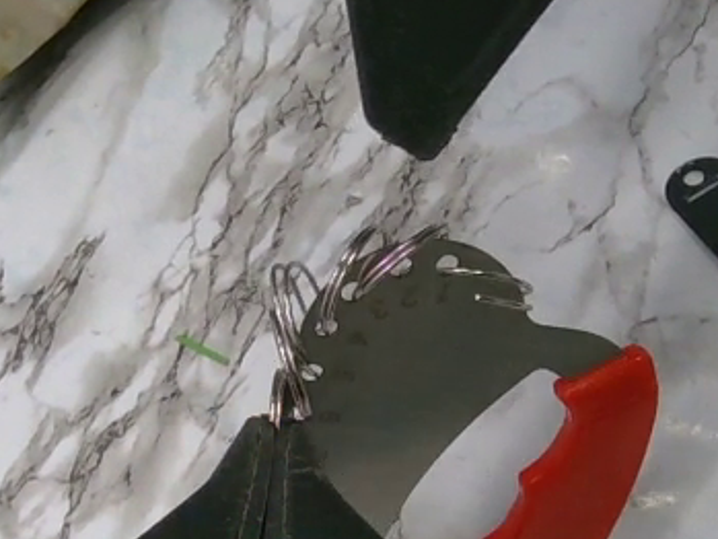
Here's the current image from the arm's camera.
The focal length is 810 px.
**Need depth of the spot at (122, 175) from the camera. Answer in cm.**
Approx. 36.3cm.

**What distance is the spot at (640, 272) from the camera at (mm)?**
Approx. 254mm.

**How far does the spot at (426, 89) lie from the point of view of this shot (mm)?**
Approx. 123mm.

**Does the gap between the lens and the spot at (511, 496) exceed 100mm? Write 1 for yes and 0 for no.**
1

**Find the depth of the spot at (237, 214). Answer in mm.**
Approx. 325mm.

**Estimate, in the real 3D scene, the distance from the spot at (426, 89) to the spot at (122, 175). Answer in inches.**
Approx. 10.5in.

